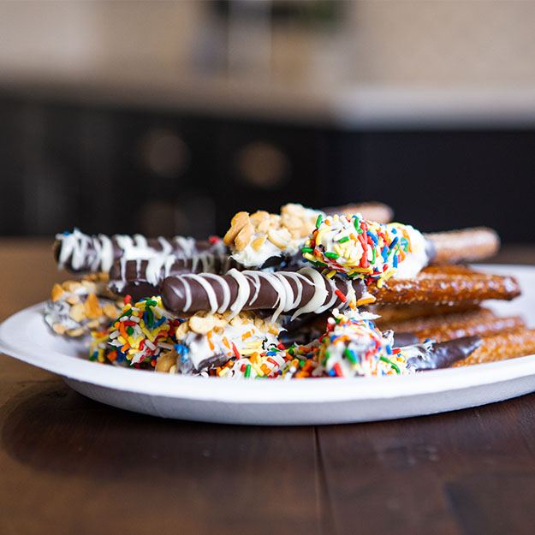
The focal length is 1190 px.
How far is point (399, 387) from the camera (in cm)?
45.2
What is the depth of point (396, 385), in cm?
45.2
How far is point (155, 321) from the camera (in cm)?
52.4
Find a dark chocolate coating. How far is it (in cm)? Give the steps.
Location: (251, 302)
Edge pixels: (162, 294), (364, 290)
Apparent size = sqrt((364 - 162)**2 + (294 - 290)**2) = 202 px
Physical size ~ 8.2 cm
Depth = focal length * physical size / apparent size = 1190 * 8.2 / 202 = 48.3 cm
